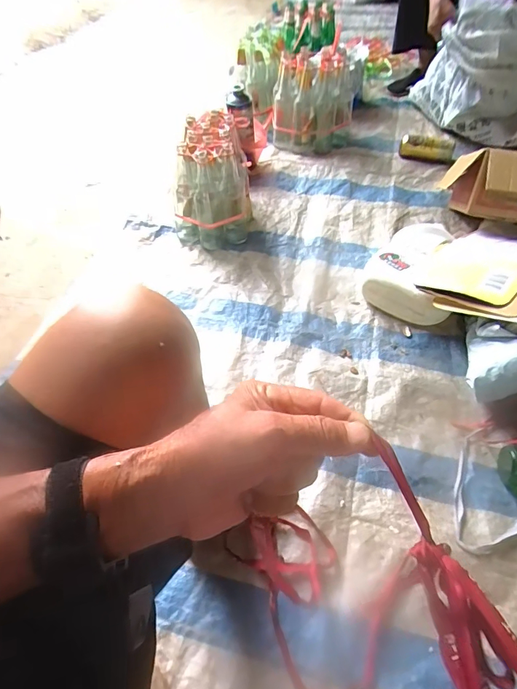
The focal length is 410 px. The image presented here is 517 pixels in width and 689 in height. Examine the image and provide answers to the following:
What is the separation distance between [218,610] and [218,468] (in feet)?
1.717

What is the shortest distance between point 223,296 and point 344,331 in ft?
1.012

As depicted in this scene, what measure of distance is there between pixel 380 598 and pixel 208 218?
0.963m

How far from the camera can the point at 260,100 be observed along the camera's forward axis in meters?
1.504

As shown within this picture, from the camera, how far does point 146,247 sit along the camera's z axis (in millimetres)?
1176

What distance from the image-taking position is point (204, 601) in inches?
24.98

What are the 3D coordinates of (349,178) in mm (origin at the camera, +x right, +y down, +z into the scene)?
(289, -525, 1288)

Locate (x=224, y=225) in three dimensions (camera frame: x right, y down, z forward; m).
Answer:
(-0.093, -0.327, 1.118)

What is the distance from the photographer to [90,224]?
4.043 ft

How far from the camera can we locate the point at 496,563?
2.113 feet

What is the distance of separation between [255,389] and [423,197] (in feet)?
3.886

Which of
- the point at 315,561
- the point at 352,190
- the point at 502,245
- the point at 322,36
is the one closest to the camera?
the point at 315,561

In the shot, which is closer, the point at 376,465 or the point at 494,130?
the point at 376,465

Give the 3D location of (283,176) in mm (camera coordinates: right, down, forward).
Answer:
(81, -542, 1314)

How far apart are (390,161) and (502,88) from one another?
387 millimetres

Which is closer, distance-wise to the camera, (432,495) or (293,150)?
(432,495)

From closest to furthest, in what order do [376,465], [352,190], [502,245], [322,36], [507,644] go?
[507,644] → [376,465] → [502,245] → [352,190] → [322,36]

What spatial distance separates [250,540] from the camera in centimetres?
65.5

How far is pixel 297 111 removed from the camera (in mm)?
1344

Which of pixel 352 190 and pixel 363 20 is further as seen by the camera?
pixel 363 20

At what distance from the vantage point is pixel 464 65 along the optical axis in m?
1.308

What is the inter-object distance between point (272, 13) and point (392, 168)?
152.4cm

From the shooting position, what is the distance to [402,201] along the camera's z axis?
4.028ft
